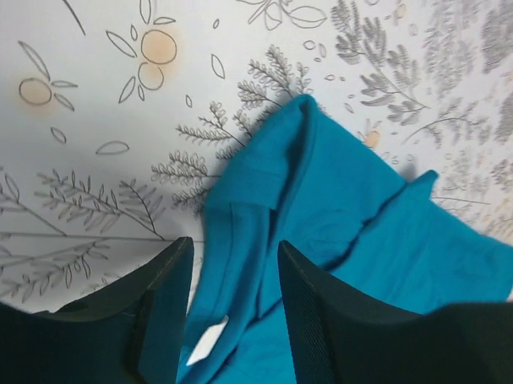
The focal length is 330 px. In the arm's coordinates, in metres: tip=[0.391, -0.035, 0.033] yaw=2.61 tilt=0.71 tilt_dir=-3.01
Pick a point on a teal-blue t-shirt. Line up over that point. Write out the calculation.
Teal-blue t-shirt: pixel (307, 186)
Going straight down, the gripper lands at: (217, 232)
Gap right in the picture: about 0.051 m
Gap up in the picture: about 0.015 m
Picture right, in the arm's axes = (cos(yaw), sin(yaw)) = (cos(2.61), sin(2.61)) = (-0.862, 0.507)
Picture up, in the arm's axes = (-sin(yaw), cos(yaw)) = (-0.507, -0.862)
Move = gap right * picture right + gap up * picture up = 0.051 * (-0.862, 0.507) + 0.015 * (-0.507, -0.862) = (-0.052, 0.013) m
New position = tip + move = (0.391, -0.035) + (-0.052, 0.013) = (0.339, -0.022) m
Distance to move = sqrt((-0.052)^2 + 0.013^2) = 0.054 m
Lined up to begin with (within 0.02 m)? 0.054 >= 0.02, so no
